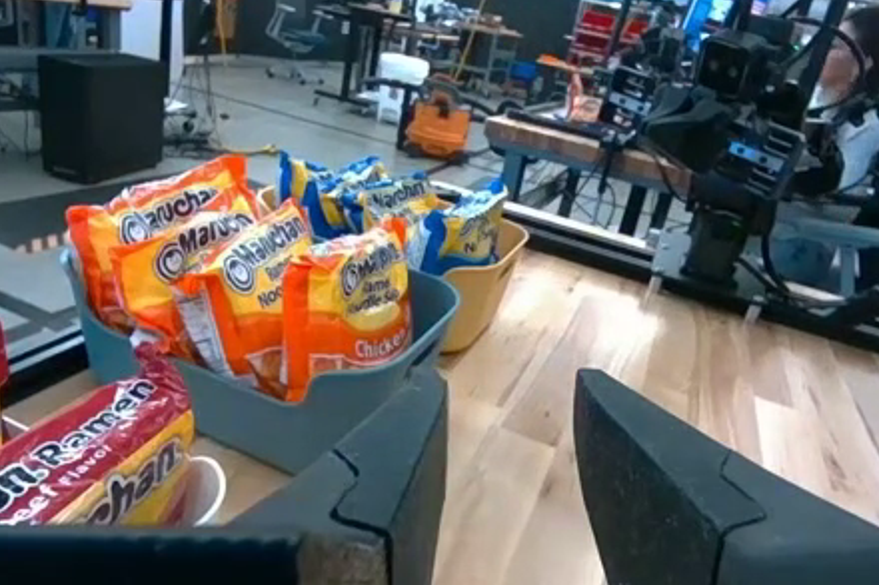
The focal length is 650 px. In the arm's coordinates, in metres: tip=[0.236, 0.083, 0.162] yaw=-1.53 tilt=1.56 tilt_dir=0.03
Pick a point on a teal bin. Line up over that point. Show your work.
Teal bin: at (280, 432)
Spot straight below the gripper: below the picture
Offset right in the picture ≈ -0.077 m
Offset up in the picture ≈ 0.184 m
Picture right, in the arm's axes = (cos(yaw), sin(yaw)) = (cos(-1.53), sin(-1.53)) = (0.041, -0.999)
Picture up, in the arm's axes = (-sin(yaw), cos(yaw)) = (0.999, 0.041)
Move = offset right × picture right + offset up × picture up = -0.077 × (0.041, -0.999) + 0.184 × (0.999, 0.041) = (0.181, 0.084) m
New position = tip + move = (0.236, 0.083) + (0.181, 0.084) = (0.417, 0.167) m
Distance to move = √(0.181² + 0.084²) = 0.200 m
Lined up already (within 0.02 m)? 0.200 ≥ 0.02, so no
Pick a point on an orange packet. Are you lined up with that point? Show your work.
Orange packet: at (230, 290)
Spot straight below the gripper: below the picture
Offset right in the picture ≈ -0.111 m
Offset up in the picture ≈ 0.202 m
Picture right, in the arm's axes = (cos(yaw), sin(yaw)) = (cos(-1.53), sin(-1.53)) = (0.041, -0.999)
Picture up, in the arm's axes = (-sin(yaw), cos(yaw)) = (0.999, 0.041)
Move = offset right × picture right + offset up × picture up = -0.111 × (0.041, -0.999) + 0.202 × (0.999, 0.041) = (0.197, 0.119) m
New position = tip + move = (0.236, 0.083) + (0.197, 0.119) = (0.433, 0.202) m
Distance to move = √(0.197² + 0.119²) = 0.230 m
Lined up (within 0.02 m)? 0.230 ≥ 0.02, so no
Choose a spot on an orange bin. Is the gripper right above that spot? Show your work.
Orange bin: at (480, 282)
Spot straight below the gripper: below the picture
Offset right in the picture ≈ 0.023 m
Offset up in the picture ≈ 0.342 m
Picture right, in the arm's axes = (cos(yaw), sin(yaw)) = (cos(-1.53), sin(-1.53)) = (0.041, -0.999)
Picture up, in the arm's axes = (-sin(yaw), cos(yaw)) = (0.999, 0.041)
Move = offset right × picture right + offset up × picture up = 0.023 × (0.041, -0.999) + 0.342 × (0.999, 0.041) = (0.343, -0.009) m
New position = tip + move = (0.236, 0.083) + (0.343, -0.009) = (0.579, 0.074) m
Distance to move = √(0.343² + (-0.009)²) = 0.343 m
Lined up (within 0.02 m)? 0.343 ≥ 0.02, so no
